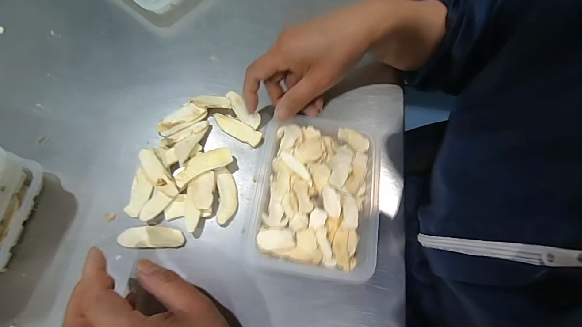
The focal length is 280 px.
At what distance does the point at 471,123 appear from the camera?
0.858 ft

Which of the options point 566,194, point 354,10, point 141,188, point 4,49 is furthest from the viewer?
point 4,49

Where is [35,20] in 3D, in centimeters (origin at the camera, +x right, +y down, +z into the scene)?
(-34.9, -19.5, 38.7)

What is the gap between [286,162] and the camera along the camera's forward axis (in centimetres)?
31.1

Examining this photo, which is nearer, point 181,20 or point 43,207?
point 43,207

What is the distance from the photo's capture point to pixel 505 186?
215 mm

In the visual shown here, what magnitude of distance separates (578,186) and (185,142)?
333 millimetres

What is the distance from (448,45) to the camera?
1.022 ft

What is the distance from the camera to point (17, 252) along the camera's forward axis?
288 mm

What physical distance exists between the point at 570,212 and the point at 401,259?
0.498 feet

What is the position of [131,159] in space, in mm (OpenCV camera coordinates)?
(-184, -5, 326)

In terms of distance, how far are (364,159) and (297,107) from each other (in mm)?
93

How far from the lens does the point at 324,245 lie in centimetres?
27.6

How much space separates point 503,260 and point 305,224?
16.1cm

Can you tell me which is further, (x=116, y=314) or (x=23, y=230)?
(x=23, y=230)

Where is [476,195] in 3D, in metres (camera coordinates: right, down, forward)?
(0.152, 0.026, 0.233)

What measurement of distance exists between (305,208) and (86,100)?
30.0 cm

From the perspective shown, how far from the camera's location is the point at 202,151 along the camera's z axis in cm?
32.1

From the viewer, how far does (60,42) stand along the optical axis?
1.236ft

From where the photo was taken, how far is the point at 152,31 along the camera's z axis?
1.269ft

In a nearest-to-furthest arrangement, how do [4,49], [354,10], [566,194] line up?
[566,194] < [354,10] < [4,49]

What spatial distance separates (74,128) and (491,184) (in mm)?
434

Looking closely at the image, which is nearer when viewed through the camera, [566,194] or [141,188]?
[566,194]
